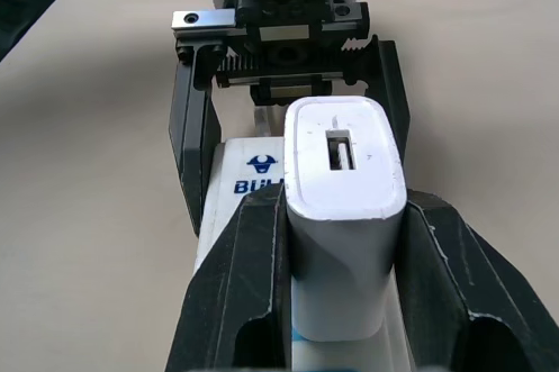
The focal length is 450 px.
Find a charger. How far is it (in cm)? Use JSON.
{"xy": [345, 191], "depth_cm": 8.3}
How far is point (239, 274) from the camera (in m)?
0.065
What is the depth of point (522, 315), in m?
0.060
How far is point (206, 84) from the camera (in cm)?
17.9
